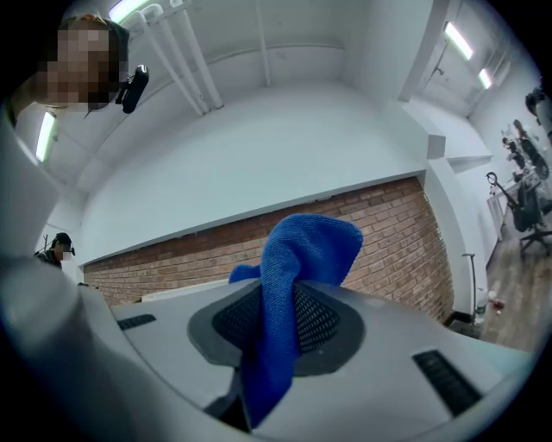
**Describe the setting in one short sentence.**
It is an indoor room with white walls, a section of brick wall and a wood-look floor.

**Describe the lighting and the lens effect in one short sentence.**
The room is lit by bright ceiling tube lights, and the view has strong fisheye distortion with dark corners.

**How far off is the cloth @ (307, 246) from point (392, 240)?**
about 98.8 centimeters

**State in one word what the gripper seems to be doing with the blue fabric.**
Holding

